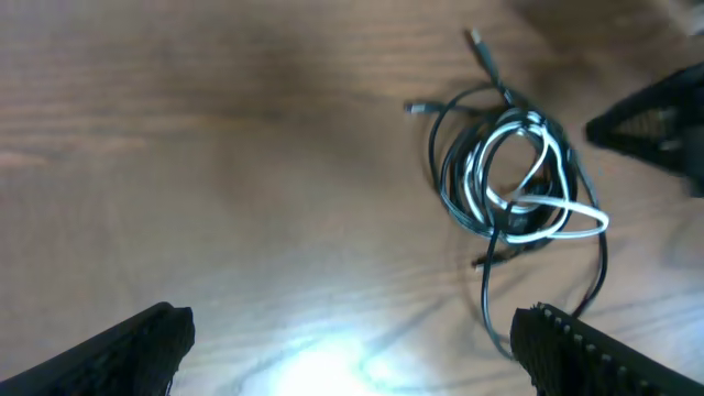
The spot at pixel <223, 162> has a depth from the camera of 0.288 m.
The spot at pixel <433, 44> lies at roughly 0.337 m from the camera.
Seen from the camera, the spot at pixel <136, 69> lies at a depth of 0.283 m.
